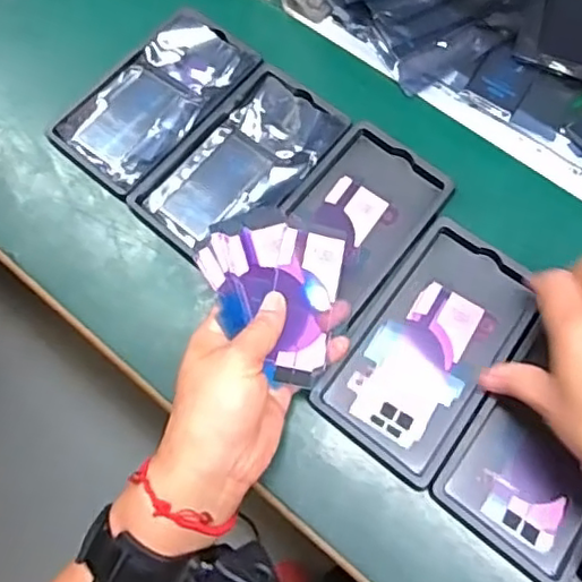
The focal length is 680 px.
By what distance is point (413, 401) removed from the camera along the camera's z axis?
0.460m

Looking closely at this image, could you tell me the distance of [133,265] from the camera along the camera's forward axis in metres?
0.506

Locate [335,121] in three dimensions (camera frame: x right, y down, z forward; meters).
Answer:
(0.035, -0.133, 0.507)

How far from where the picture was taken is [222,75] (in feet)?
1.753

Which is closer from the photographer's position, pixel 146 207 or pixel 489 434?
pixel 489 434

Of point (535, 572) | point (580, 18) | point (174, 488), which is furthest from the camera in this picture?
point (580, 18)

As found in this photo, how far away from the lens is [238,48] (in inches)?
20.95

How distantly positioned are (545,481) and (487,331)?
9.8 centimetres

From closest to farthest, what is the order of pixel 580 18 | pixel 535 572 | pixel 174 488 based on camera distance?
pixel 174 488 < pixel 535 572 < pixel 580 18

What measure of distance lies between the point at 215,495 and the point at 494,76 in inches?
14.50

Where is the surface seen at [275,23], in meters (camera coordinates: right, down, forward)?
(-0.014, -0.245, 0.585)

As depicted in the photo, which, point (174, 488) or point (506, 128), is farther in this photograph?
point (506, 128)

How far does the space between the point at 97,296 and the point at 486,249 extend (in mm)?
279

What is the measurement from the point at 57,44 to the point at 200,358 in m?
0.325

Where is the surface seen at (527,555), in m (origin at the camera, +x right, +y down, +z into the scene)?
(0.144, 0.153, 0.430)

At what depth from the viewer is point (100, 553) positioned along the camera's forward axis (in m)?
0.396

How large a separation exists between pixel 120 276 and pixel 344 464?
0.668 ft

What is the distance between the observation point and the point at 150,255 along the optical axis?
1.659 ft

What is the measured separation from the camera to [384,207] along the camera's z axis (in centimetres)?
49.8

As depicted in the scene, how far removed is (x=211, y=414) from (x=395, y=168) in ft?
0.742

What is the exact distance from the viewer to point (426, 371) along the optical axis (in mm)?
465

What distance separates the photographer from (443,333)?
47.0cm

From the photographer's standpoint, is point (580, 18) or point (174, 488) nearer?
point (174, 488)
